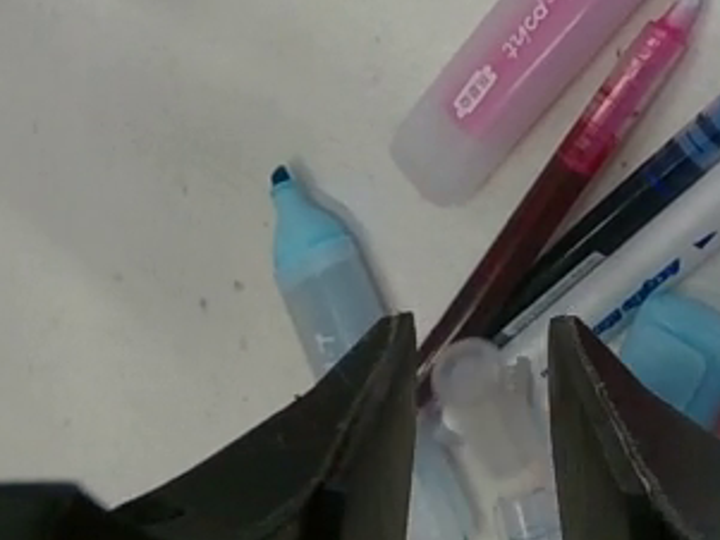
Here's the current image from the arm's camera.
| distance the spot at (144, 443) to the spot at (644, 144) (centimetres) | 18.2 |
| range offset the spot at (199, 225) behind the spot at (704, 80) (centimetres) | 9.5 |
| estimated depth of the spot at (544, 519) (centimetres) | 21.0 |
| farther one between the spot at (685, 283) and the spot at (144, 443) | spot at (144, 443) |
